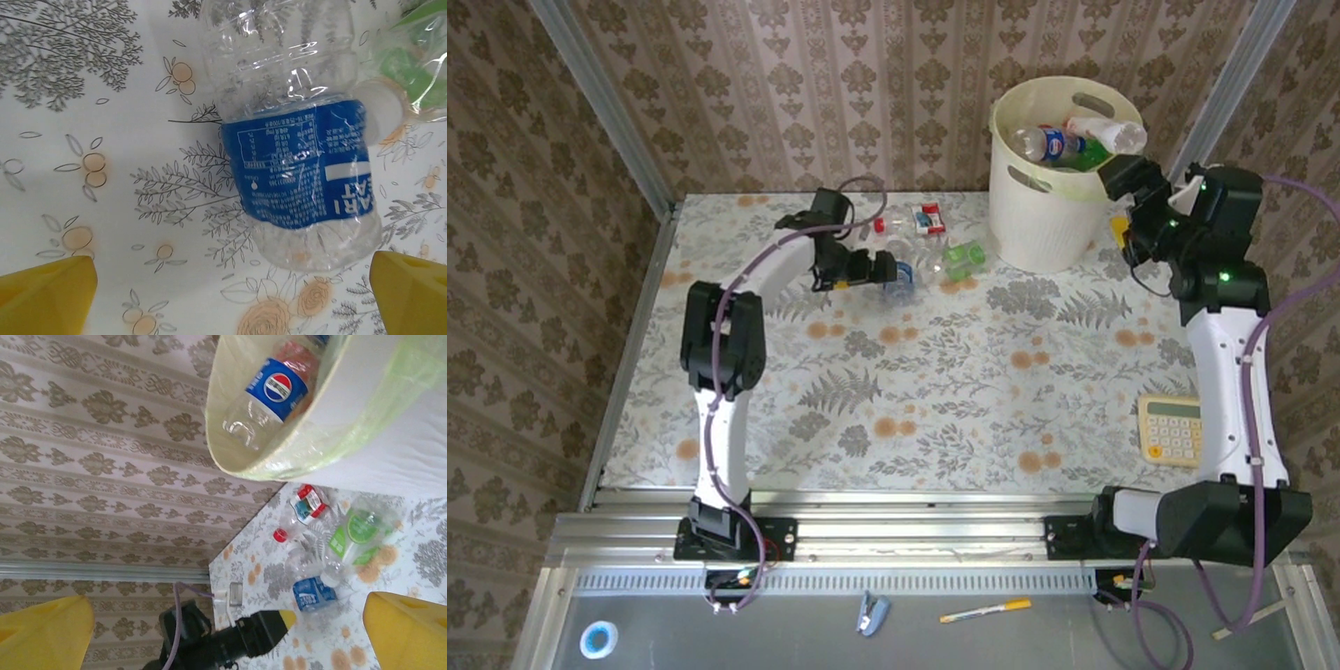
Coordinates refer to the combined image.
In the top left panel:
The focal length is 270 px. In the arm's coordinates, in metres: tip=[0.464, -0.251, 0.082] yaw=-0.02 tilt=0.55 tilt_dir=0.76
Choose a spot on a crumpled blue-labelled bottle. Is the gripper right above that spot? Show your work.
Crumpled blue-labelled bottle: at (301, 175)
Where the gripper would land: (185, 224)
Error right in the picture ≈ 0.031 m
Error up in the picture ≈ 0.030 m
Picture right, in the arm's axes = (cos(yaw), sin(yaw)) = (cos(-0.02), sin(-0.02)) = (1.000, -0.020)
Picture up, in the arm's axes = (-sin(yaw), cos(yaw)) = (0.020, 1.000)
Move = error right × picture right + error up × picture up = 0.031 × (1.000, -0.020) + 0.030 × (0.020, 1.000) = (0.032, 0.029) m
Target = tip + move = (0.464, -0.251) + (0.032, 0.029) = (0.496, -0.222) m
Length of the move = √(0.032² + 0.029²) = 0.043 m
Lined up (within 0.02 m)? 0.043 ≥ 0.02, so no
